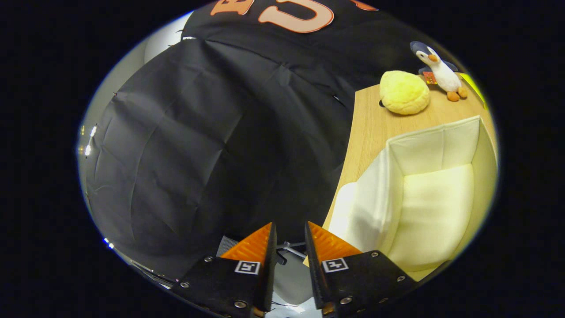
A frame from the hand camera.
depth of the spot at (355, 137)
Use a full sentence.
Answer: From the viewpoint of this photo, the spot at (355, 137) is 49.7 centimeters away.
What is the distance between the camera and the spot at (337, 121)? Use a full sentence.
Answer: Judging by eye, the spot at (337, 121) is 95.4 centimeters from the camera.
Next, the distance between the wooden table at (368, 128) and the spot at (339, 125). Use a full sentence.
Answer: The straight-line distance between the wooden table at (368, 128) and the spot at (339, 125) is 54.9 centimeters.
Which is farther out, the spot at (198, 142) or the wooden table at (368, 128)? Use a full sentence.
Answer: Comparing the wooden table at (368, 128) and the spot at (198, 142), the more distant object is the spot at (198, 142).
How far away does the spot at (319, 233) sit from the point where this was shot? Use a full sentence.
Answer: The depth of the spot at (319, 233) is 11.5 centimeters.
How big is the depth gap between the spot at (339, 125) and the spot at (259, 212)? Use a full sentence.
Answer: The depth gap between the spot at (259, 212) and the farther spot at (339, 125) is 17.6 centimeters.
